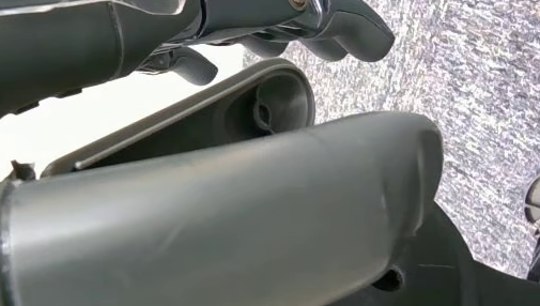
**how about the spot at pixel <495, 184>, is it farther than 100cm from the camera
Reply YES or NO.**
NO

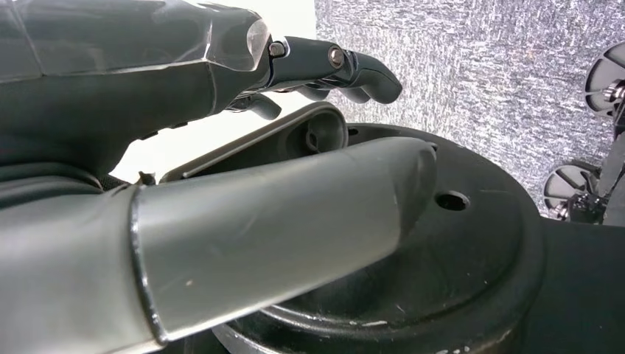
**how about the spot at pixel <598, 256>, is it farther than 27cm from the camera
Reply YES or NO.**
NO

